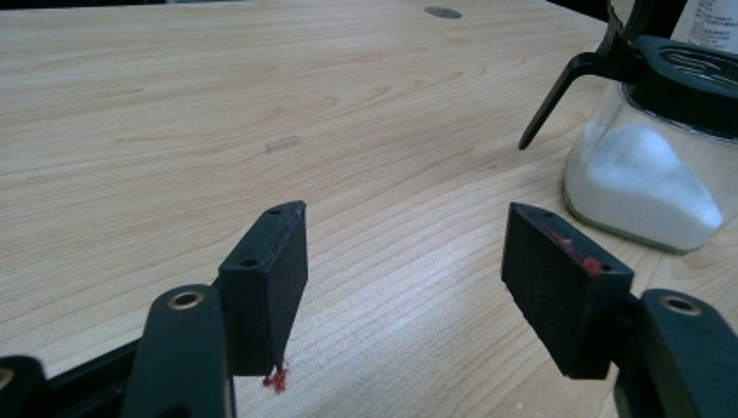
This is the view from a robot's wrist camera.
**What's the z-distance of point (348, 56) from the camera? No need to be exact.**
34 centimetres.

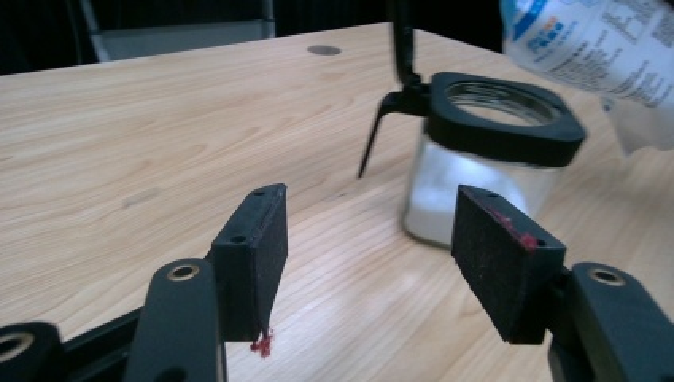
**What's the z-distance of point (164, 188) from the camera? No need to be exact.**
23 centimetres.

